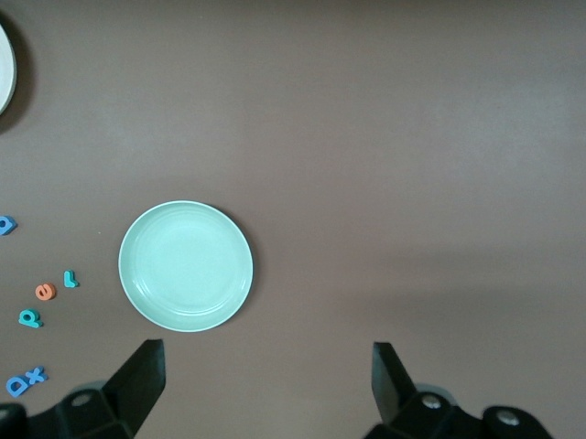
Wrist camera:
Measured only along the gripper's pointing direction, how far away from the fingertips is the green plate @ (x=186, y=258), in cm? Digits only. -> 38
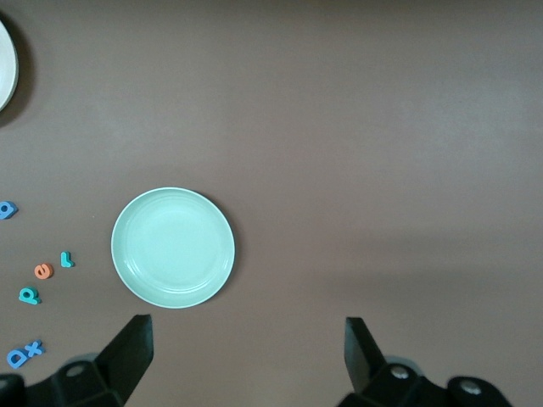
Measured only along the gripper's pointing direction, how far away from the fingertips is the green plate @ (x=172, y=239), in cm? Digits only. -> 38
